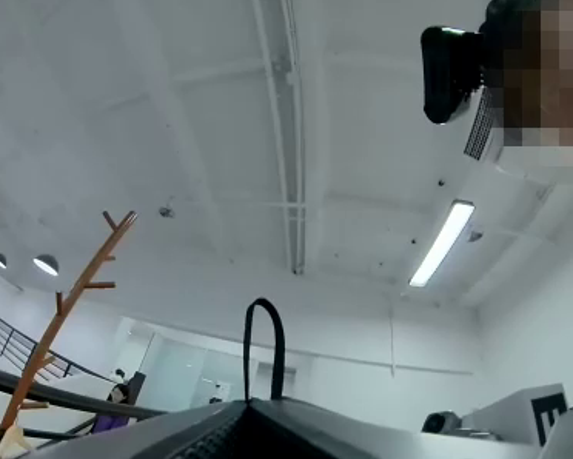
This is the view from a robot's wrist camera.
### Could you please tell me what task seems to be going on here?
Unclear; the camera is facing the ceiling

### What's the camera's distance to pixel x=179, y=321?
3.22 m

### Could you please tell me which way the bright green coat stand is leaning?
The coat stand is brown rather than bright green, and its top leans to the right.

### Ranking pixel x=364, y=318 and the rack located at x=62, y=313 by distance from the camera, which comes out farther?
pixel x=364, y=318

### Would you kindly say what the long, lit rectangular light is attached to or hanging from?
The ceiling

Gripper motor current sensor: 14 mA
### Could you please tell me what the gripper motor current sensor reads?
The gripper motor current sensor reads 14 mA.

